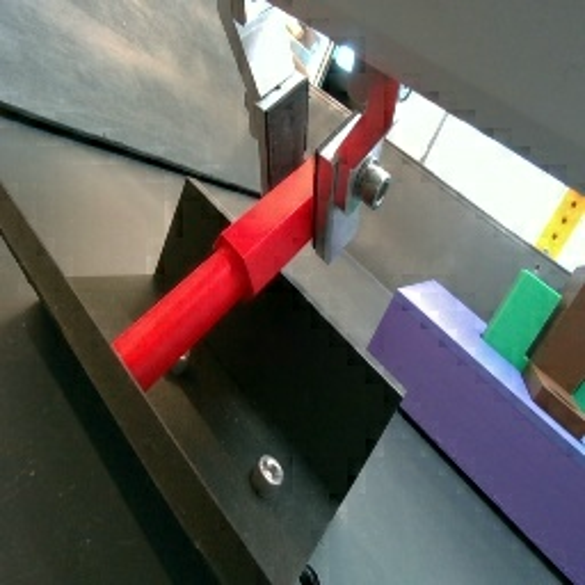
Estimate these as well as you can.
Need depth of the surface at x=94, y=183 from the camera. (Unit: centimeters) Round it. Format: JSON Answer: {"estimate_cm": 24}
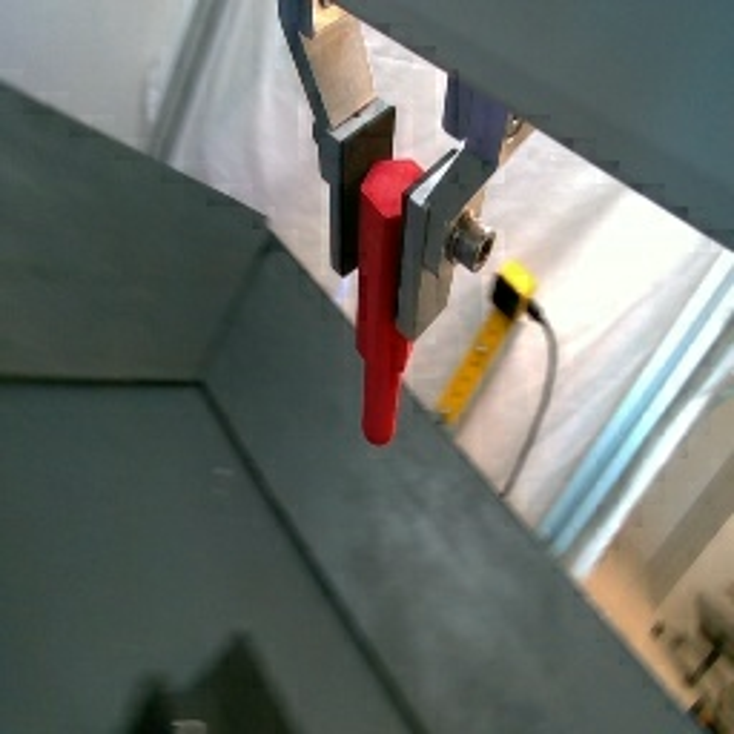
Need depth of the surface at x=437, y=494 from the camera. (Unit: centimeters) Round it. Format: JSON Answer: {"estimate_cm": 52}
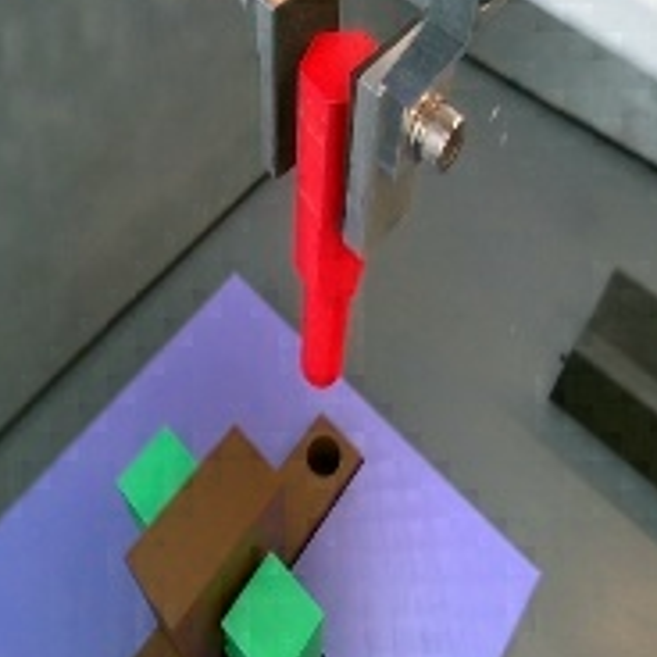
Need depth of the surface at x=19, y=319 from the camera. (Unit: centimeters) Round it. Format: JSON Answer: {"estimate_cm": 38}
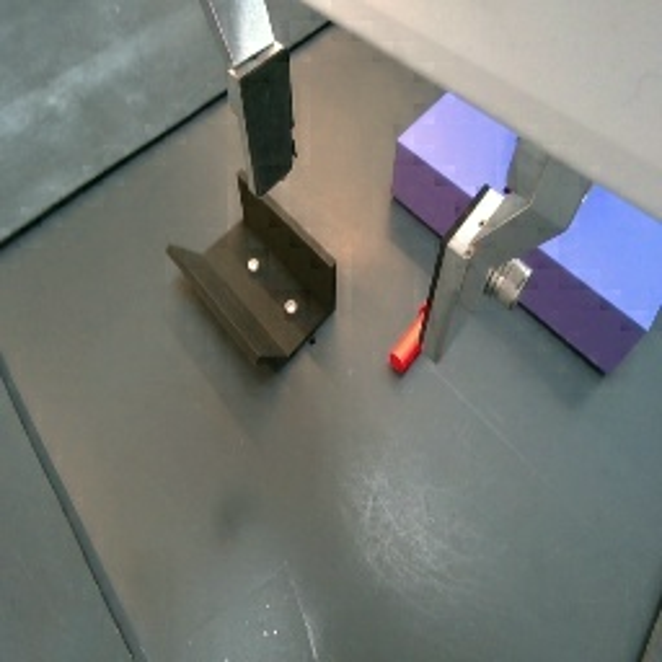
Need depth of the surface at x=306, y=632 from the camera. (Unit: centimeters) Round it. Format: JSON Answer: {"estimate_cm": 25}
